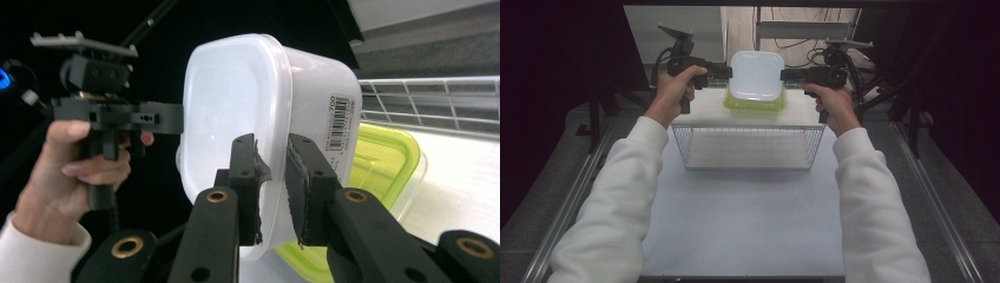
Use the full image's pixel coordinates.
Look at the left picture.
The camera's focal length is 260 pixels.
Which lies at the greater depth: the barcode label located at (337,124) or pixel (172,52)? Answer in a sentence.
Of the barcode label located at (337,124) and pixel (172,52), the one with the larger depth is pixel (172,52).
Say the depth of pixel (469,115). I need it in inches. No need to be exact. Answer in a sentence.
Along the camera's viewing axis, pixel (469,115) is 7 in out.
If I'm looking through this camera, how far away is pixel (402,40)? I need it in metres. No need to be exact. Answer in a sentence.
The distance from the camera to pixel (402,40) is 1.64 m.
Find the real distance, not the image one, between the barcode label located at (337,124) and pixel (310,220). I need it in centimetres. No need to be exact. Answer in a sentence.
The estimated distance from pixel (310,220) to the barcode label located at (337,124) is 8 cm.
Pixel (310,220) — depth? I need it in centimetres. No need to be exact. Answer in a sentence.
Relative to the camera, pixel (310,220) sits at a depth of 8 cm.
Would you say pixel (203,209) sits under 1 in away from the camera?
No.
